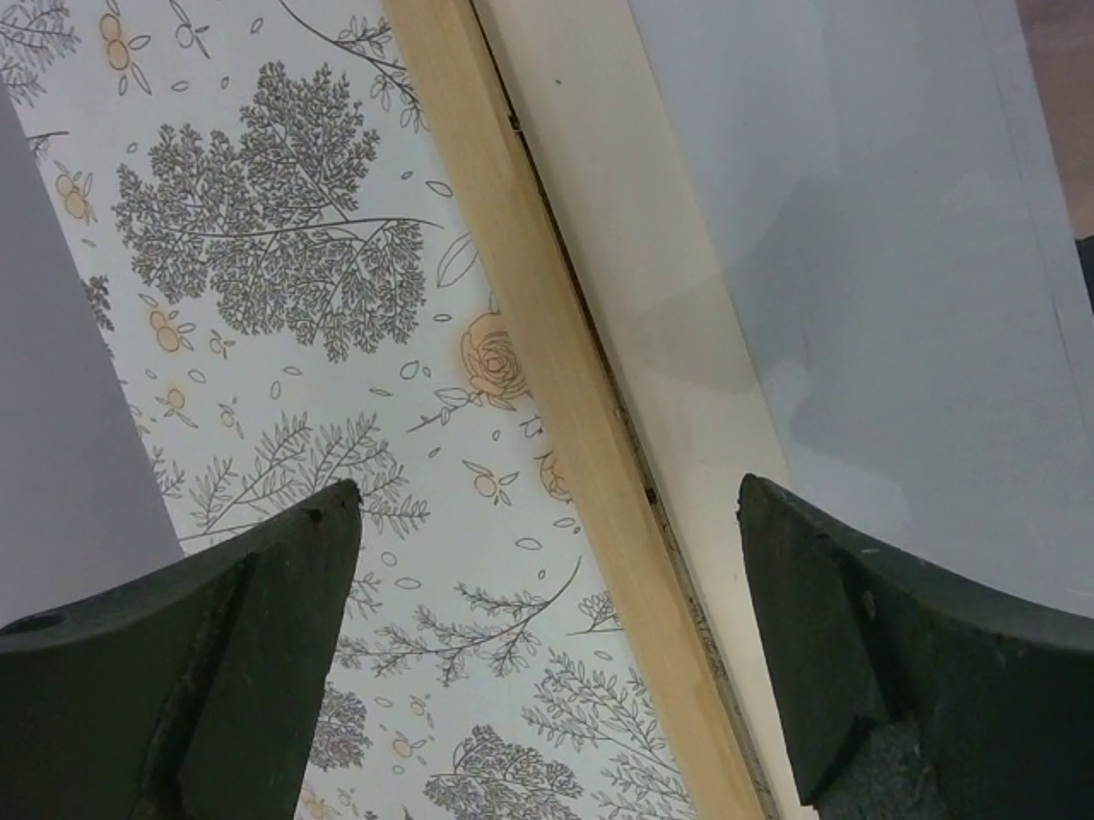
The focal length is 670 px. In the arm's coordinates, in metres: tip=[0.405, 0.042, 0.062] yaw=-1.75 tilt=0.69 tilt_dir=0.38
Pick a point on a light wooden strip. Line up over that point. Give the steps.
Light wooden strip: at (441, 43)
Going straight down, the gripper lands at: (604, 447)
Error right in the picture ≈ -0.046 m
Error up in the picture ≈ 0.102 m
Picture right, in the arm's axes = (cos(yaw), sin(yaw)) = (cos(-1.75), sin(-1.75)) = (-0.178, -0.984)
Picture up, in the arm's axes = (-sin(yaw), cos(yaw)) = (0.984, -0.178)
Move = error right · picture right + error up · picture up = -0.046 · (-0.178, -0.984) + 0.102 · (0.984, -0.178) = (0.109, 0.027) m
Target = tip + move = (0.405, 0.042) + (0.109, 0.027) = (0.514, 0.069) m
Distance to move = √(0.109² + 0.027²) = 0.112 m
Lined up before moving (within 0.02 m)? 0.112 ≥ 0.02, so no
